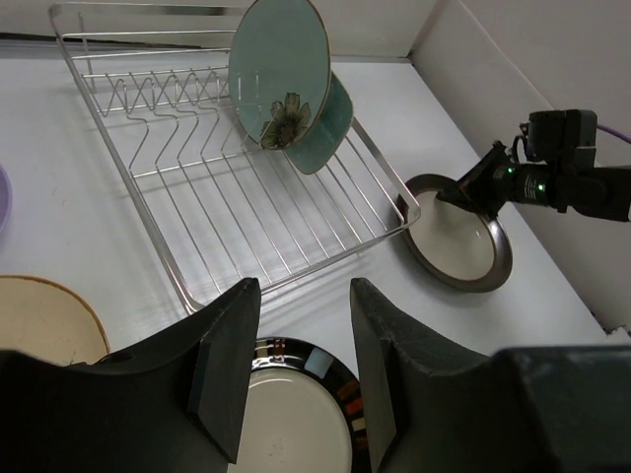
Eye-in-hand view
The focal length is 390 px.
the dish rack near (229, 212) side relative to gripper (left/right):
left
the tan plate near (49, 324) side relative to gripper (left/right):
left
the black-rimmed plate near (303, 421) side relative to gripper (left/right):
left
